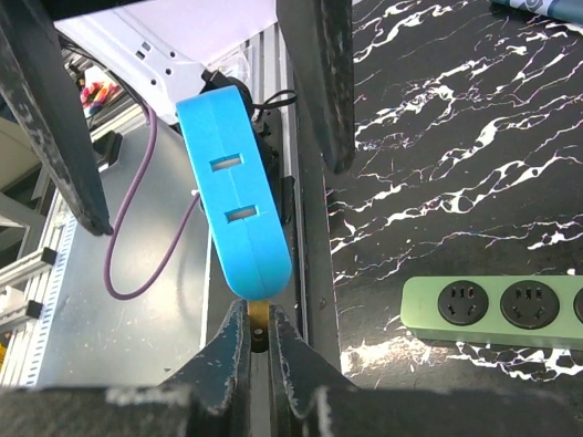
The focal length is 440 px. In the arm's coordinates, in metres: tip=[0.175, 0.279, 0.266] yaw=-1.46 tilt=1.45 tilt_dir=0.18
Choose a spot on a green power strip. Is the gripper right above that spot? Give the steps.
Green power strip: pixel (422, 318)
Going straight down, the gripper lands at: (436, 427)
Error right in the image ≈ 0.012 m (measured parallel to the ground, though from here the point appears left of the landing spot)
Error up in the image ≈ 0.077 m
Image right, in the arm's axes = (cos(yaw), sin(yaw)) = (cos(-1.46), sin(-1.46)) = (0.111, -0.994)
Image up, in the arm's axes = (-sin(yaw), cos(yaw)) = (0.994, 0.111)
Move = error right × image right + error up × image up = 0.012 × (0.111, -0.994) + 0.077 × (0.994, 0.111) = (0.078, -0.003) m
New position = tip + move = (0.175, 0.279) + (0.078, -0.003) = (0.253, 0.276) m
Length of the move = √(0.078² + (-0.003)²) = 0.078 m
Lined up (within 0.02 m)? 0.078 ≥ 0.02, so no
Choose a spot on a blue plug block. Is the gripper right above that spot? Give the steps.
Blue plug block: pixel (235, 193)
Going straight down, the gripper lands at: (436, 427)
Error right in the image ≈ 0.027 m (measured parallel to the ground, though from here the point appears left of the landing spot)
Error up in the image ≈ 0.003 m
Image right, in the arm's axes = (cos(yaw), sin(yaw)) = (cos(-1.46), sin(-1.46)) = (0.111, -0.994)
Image up, in the arm's axes = (-sin(yaw), cos(yaw)) = (0.994, 0.111)
Move = error right × image right + error up × image up = 0.027 × (0.111, -0.994) + 0.003 × (0.994, 0.111) = (0.006, -0.027) m
New position = tip + move = (0.175, 0.279) + (0.006, -0.027) = (0.181, 0.252) m
Length of the move = √(0.006² + (-0.027)²) = 0.028 m
Lined up (within 0.02 m)? 0.028 ≥ 0.02, so no
